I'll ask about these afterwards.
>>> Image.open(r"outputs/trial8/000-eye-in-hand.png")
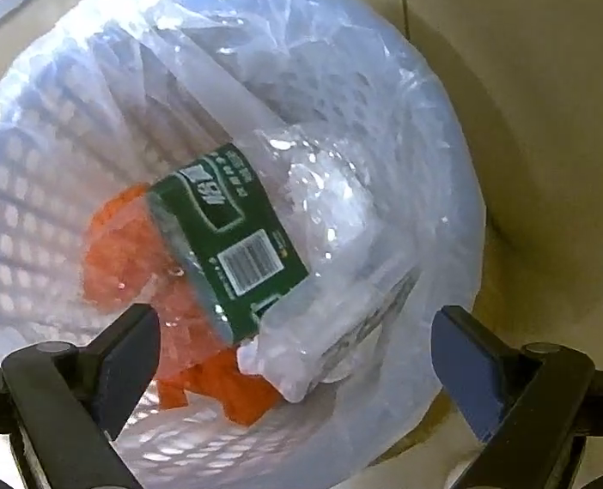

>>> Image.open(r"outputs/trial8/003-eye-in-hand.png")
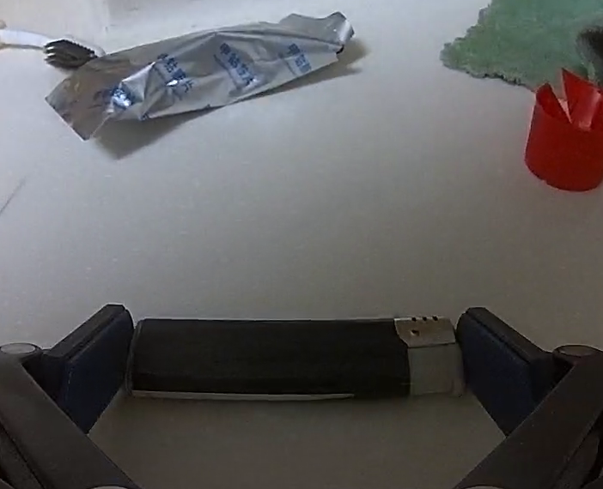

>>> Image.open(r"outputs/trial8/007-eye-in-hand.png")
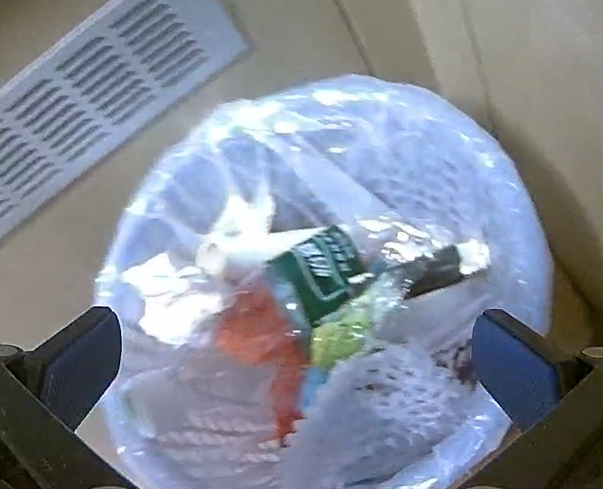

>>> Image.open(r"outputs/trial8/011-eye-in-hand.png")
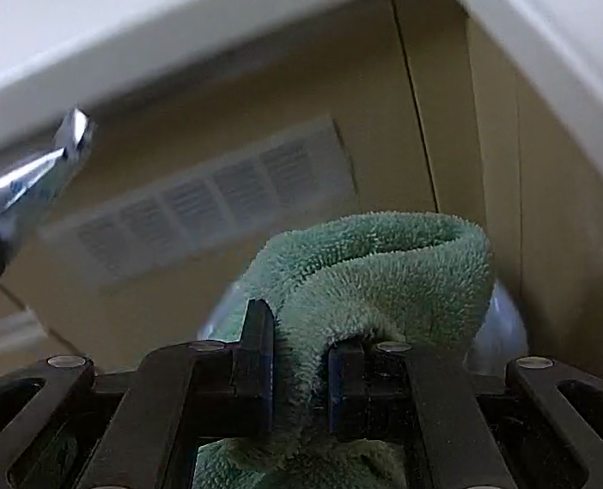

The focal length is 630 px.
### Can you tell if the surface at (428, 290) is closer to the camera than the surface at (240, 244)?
Yes.

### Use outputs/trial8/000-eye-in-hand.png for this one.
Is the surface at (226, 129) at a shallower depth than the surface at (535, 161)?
No.

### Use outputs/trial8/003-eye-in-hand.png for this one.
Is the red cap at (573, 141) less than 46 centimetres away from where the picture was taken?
Yes.

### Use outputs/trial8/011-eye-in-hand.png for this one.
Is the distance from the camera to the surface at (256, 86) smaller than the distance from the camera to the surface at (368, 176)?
Yes.

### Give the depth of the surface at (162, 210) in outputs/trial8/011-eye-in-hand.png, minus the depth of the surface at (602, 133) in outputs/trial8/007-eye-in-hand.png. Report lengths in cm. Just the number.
20.6

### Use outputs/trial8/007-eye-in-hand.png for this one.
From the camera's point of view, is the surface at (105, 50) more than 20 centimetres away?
Yes.

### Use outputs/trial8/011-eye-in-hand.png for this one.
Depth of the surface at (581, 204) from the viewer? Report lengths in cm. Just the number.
31.7

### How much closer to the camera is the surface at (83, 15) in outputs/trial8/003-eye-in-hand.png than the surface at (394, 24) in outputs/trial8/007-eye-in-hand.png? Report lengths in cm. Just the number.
8.1

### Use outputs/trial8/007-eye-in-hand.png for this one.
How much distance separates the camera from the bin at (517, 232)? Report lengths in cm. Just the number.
28.7

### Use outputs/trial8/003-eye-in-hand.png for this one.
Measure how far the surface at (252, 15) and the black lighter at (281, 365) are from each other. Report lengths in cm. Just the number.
22.5

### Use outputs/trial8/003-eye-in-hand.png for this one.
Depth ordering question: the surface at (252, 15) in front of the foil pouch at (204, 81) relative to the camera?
No.

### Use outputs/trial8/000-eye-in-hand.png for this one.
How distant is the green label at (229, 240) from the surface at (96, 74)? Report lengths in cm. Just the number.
10.8

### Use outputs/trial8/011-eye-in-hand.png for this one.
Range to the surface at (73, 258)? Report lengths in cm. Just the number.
48.0

